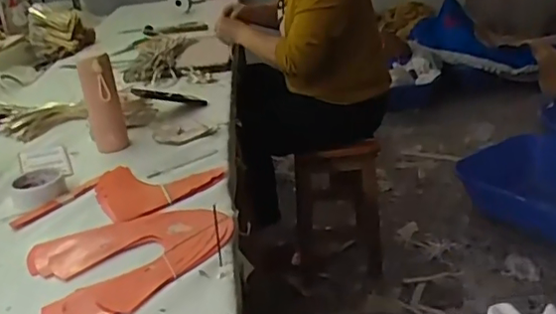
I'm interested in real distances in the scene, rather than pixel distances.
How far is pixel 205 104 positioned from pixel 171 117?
94 millimetres

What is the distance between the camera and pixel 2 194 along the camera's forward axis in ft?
3.349

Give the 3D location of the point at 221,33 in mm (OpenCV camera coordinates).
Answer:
(-171, -376, 1788)

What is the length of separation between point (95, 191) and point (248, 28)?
865mm

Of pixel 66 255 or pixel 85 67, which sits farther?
pixel 85 67

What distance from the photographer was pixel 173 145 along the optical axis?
47.30 inches

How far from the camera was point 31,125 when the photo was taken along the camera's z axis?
4.519 ft

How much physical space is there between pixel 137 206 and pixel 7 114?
0.652m

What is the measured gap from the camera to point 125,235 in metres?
0.886

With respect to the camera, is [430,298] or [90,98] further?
[430,298]

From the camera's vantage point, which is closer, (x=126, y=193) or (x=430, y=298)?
(x=126, y=193)

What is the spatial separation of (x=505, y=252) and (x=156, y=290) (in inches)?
58.95

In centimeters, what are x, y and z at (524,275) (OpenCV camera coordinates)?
(75.6, 36.4, 180.2)

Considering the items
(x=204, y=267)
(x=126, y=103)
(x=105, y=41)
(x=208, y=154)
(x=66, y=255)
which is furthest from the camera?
(x=105, y=41)

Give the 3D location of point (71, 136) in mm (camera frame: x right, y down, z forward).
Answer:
(-467, -46, 1333)

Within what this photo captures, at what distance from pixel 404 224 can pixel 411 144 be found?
0.743 meters

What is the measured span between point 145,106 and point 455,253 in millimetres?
1163

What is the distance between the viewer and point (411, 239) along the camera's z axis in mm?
2046

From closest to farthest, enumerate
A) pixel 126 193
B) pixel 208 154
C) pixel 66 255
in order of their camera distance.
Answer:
pixel 66 255, pixel 126 193, pixel 208 154

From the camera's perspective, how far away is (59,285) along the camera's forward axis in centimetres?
77.5

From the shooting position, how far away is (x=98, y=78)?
3.811ft

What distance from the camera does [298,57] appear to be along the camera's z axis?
157.7 cm

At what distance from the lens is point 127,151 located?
3.942 ft
